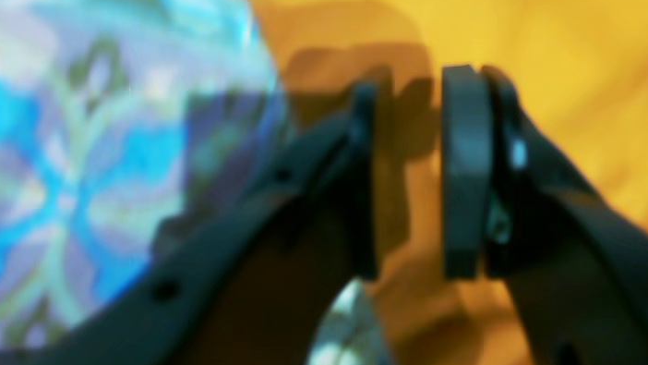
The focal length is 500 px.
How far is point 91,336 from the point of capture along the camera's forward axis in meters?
0.066

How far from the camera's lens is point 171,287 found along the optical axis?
0.241ft

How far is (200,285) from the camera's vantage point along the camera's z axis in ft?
0.232

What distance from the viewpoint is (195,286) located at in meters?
0.071

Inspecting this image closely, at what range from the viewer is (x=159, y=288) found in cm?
7.3

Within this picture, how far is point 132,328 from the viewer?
0.217 feet
